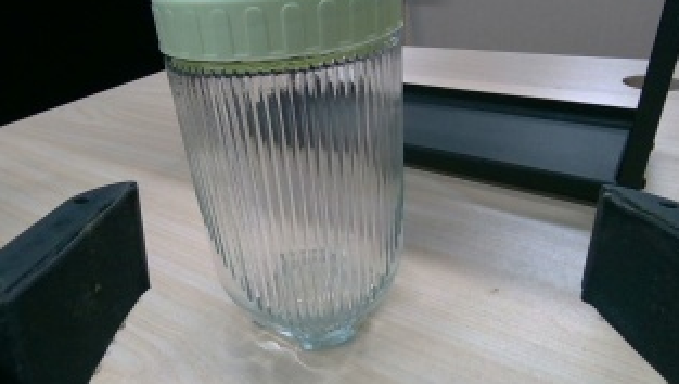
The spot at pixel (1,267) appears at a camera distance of 6.2 cm.
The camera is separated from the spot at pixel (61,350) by 6.7 cm.
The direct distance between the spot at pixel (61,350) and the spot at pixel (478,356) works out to 15.6 cm.
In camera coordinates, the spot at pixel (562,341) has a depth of 19.0 cm.
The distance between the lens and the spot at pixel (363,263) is 16.5 cm.
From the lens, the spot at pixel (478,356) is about 18.6 cm away.
